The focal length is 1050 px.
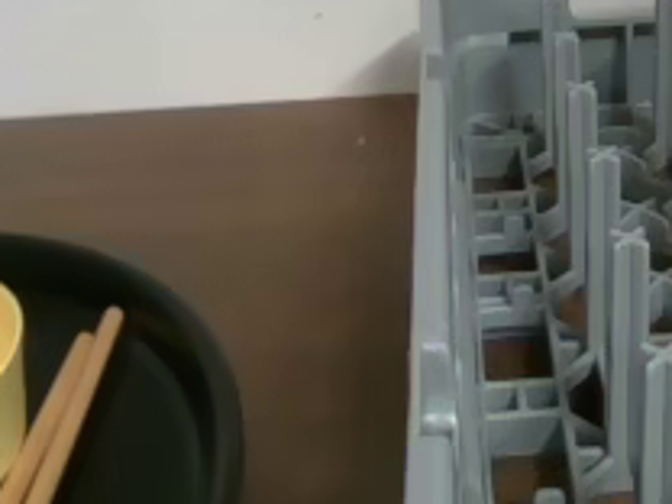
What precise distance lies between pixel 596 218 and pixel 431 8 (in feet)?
0.49

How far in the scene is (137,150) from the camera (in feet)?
1.98

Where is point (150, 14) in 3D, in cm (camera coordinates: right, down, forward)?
(-10.4, -13.8, 62.3)

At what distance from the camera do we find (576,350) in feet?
1.20

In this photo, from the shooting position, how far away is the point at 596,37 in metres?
0.52

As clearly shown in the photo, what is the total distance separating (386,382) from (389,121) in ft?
0.78

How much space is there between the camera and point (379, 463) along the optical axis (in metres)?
0.36

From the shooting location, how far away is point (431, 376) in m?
0.23

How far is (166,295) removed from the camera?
429mm

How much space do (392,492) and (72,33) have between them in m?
0.39

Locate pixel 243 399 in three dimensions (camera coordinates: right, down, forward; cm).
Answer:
(-3.2, 5.4, 40.2)

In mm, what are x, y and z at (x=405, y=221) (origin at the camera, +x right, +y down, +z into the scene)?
(35, -15, 498)

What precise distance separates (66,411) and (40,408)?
0.85 inches

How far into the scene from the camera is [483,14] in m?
0.51

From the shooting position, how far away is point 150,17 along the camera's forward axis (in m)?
0.62

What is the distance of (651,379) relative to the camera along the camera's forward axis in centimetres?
24.2

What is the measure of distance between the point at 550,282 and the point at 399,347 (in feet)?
0.21

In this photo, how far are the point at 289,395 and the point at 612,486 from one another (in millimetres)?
134
